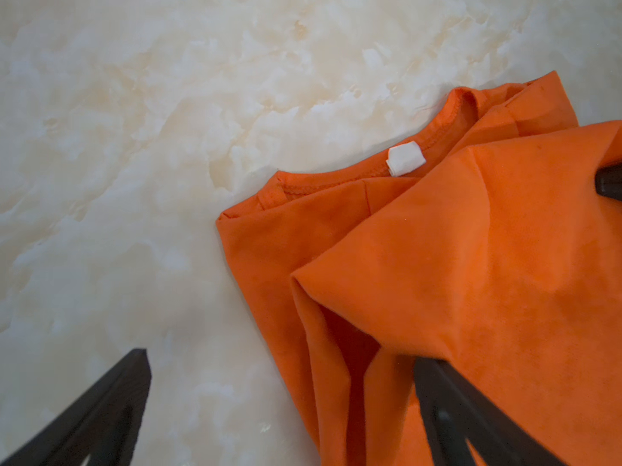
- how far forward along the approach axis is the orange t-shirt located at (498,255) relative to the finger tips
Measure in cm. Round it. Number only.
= 7
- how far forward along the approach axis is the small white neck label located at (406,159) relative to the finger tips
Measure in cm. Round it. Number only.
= 11
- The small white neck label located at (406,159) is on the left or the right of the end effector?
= right
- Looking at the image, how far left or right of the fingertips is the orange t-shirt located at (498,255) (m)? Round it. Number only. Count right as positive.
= +0.12
